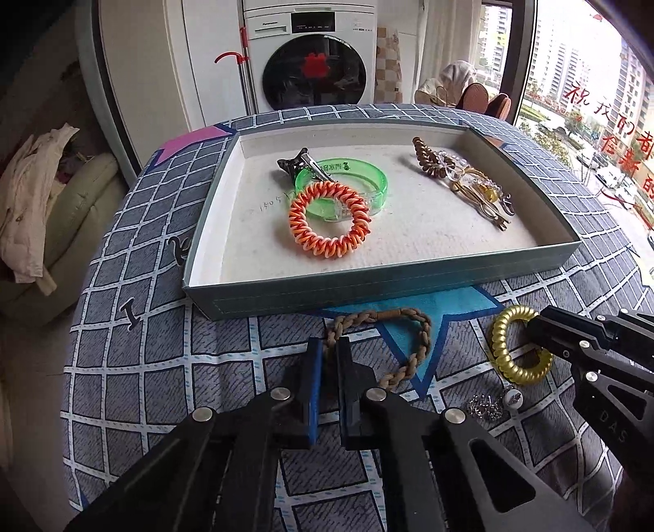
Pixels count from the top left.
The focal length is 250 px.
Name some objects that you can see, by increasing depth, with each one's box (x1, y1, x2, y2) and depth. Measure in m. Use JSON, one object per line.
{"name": "orange spiral hair tie", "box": [289, 181, 371, 258], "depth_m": 0.157}
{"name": "shallow white box", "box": [184, 120, 580, 319], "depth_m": 0.165}
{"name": "green plastic bracelet", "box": [295, 158, 387, 221], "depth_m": 0.210}

